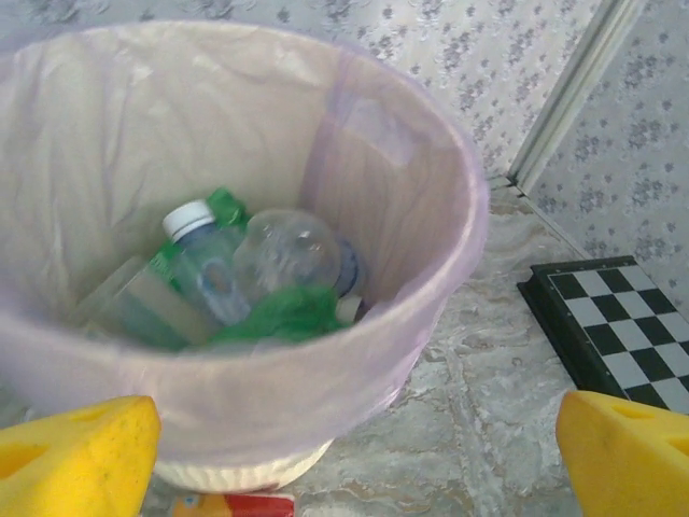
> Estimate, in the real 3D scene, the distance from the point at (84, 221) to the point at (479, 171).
roughly 11.0 inches
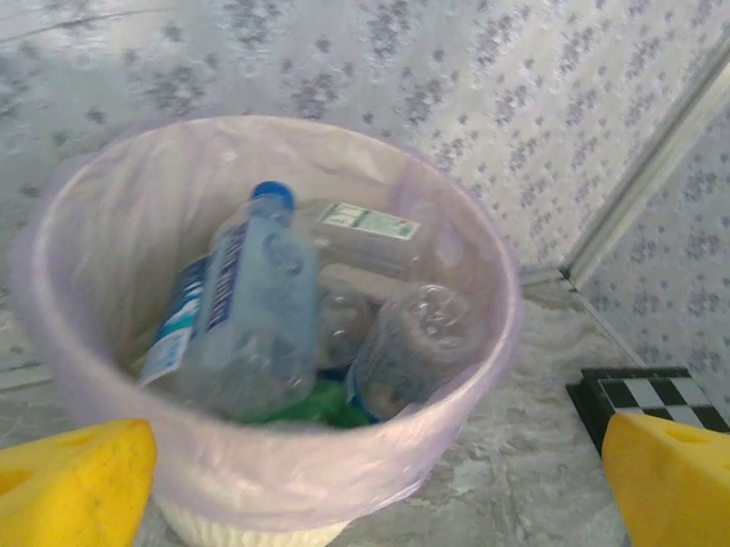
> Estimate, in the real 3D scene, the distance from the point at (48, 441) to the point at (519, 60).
roughly 19.9 inches
